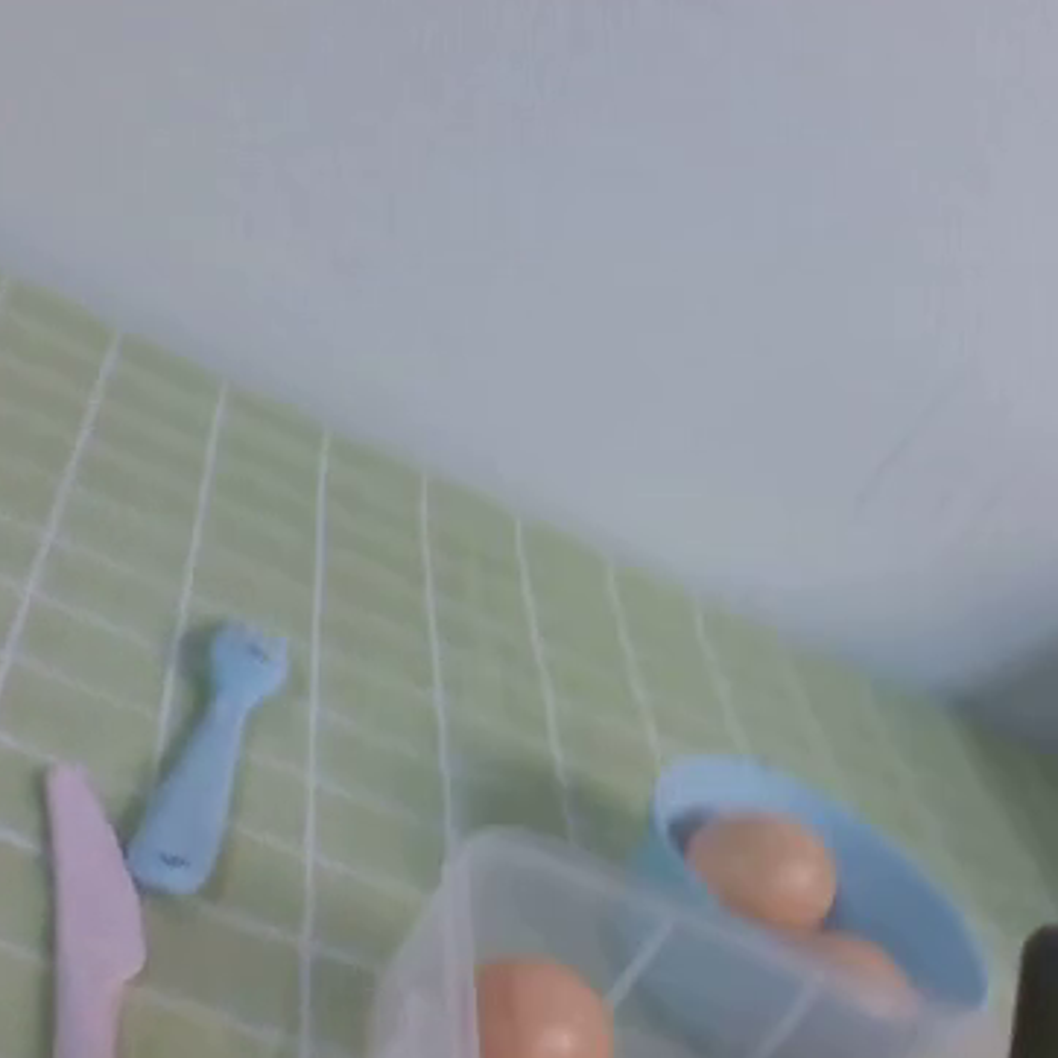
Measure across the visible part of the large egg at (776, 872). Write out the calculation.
True span: about 4.7 cm
Opposite edges: (696, 832), (832, 900)
Apparent span = sqrt((832 - 696)^2 + (900 - 832)^2) = 152 px
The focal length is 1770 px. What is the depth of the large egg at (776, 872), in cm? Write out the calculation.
Depth = focal length * true span / apparent span = 1770 * 4.7 / 152 = 54.7 cm
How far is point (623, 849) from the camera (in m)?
0.600
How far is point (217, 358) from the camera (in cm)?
76.0
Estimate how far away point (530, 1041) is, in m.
0.414
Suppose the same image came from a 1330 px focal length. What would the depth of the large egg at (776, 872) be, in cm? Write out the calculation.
Depth = focal length * true span / apparent span = 1330 * 4.7 / 152 = 41.1 cm
